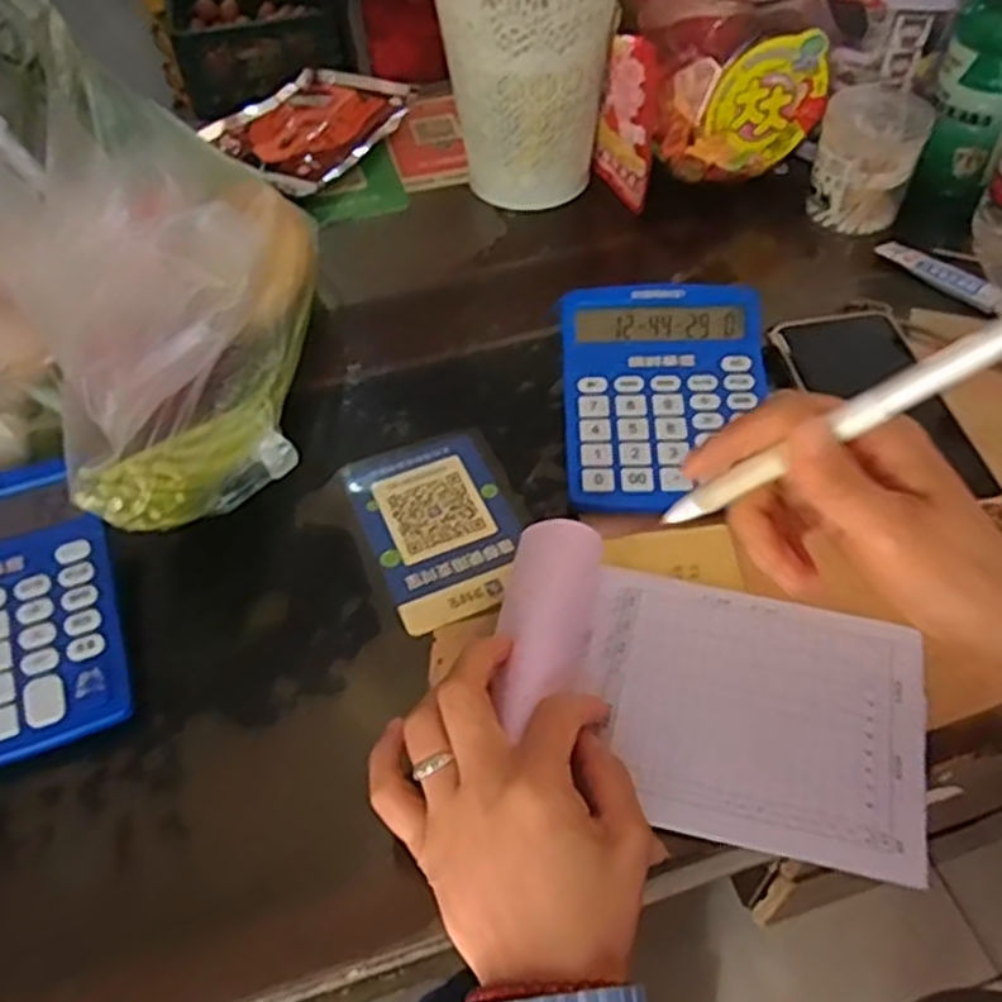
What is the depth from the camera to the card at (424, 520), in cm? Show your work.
Edges: (413, 444), (481, 612)
Physical size across the view ≈ 10.1 cm
Size in pixels = √((481 - 413)² + (612 - 444)²) = 181 px
Focal length ≈ 870 px
Depth = focal length × physical size / size in pixels = 870 × 10.1 / 181 = 48.5 cm
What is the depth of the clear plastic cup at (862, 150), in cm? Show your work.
Edges: (889, 86), (841, 233)
Physical size across the view ≈ 11.4 cm
Size in pixels = √((889 - 841)² + (233 - 86)²) = 155 px
Depth = focal length × physical size / size in pixels = 870 × 11.4 / 155 = 64.0 cm
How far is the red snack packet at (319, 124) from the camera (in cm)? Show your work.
Edges: (199, 135), (411, 89)
Physical size across the view ≈ 18.4 cm
Size in pixels = √((411 - 199)² + (135 - 89)²) = 217 px
Depth = focal length × physical size / size in pixels = 870 × 18.4 / 217 = 73.8 cm
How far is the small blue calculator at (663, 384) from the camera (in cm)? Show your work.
Edges: (660, 284), (660, 514)
Physical size across the view ≈ 13.3 cm
Size in pixels = 514 - 284 = 230 px
Depth = focal length × physical size / size in pixels = 870 × 13.3 / 230 = 50.3 cm
